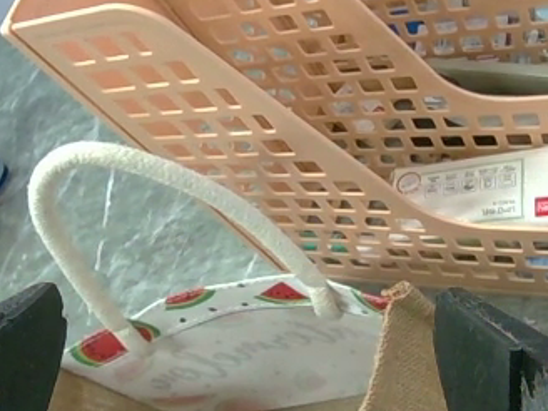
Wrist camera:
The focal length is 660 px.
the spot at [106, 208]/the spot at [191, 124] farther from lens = the spot at [106, 208]
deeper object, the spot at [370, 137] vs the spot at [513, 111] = the spot at [370, 137]
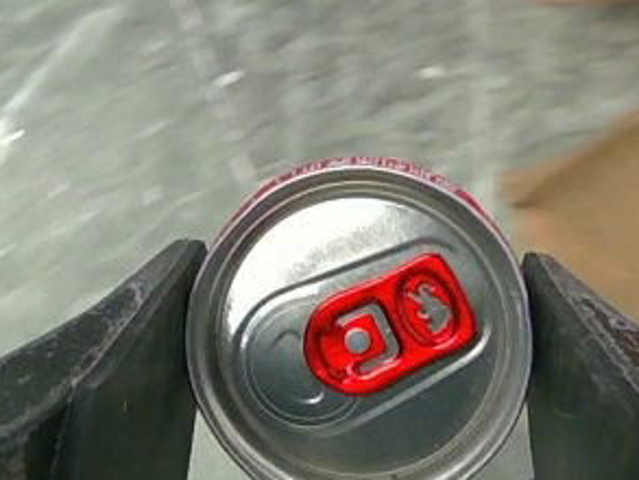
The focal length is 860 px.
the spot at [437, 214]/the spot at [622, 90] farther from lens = the spot at [622, 90]
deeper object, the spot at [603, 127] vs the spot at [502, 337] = the spot at [603, 127]
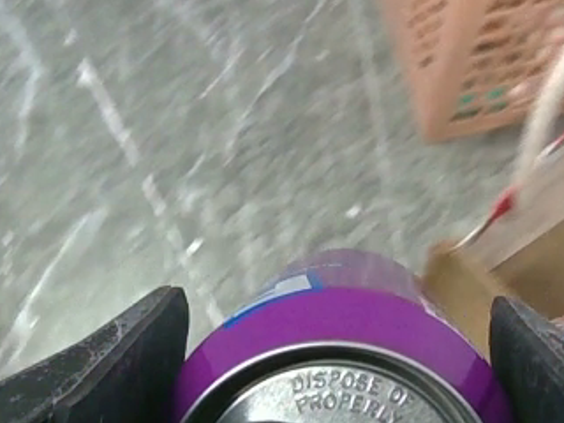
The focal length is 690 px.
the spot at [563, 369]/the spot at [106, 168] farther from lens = the spot at [106, 168]
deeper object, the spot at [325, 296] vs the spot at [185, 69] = the spot at [185, 69]
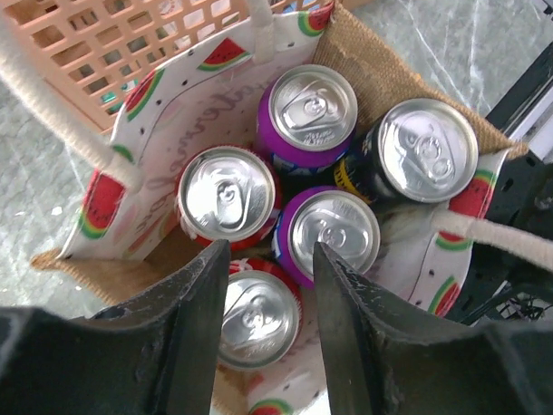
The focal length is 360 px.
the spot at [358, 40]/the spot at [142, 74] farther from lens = the spot at [142, 74]
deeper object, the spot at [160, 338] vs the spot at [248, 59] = the spot at [248, 59]
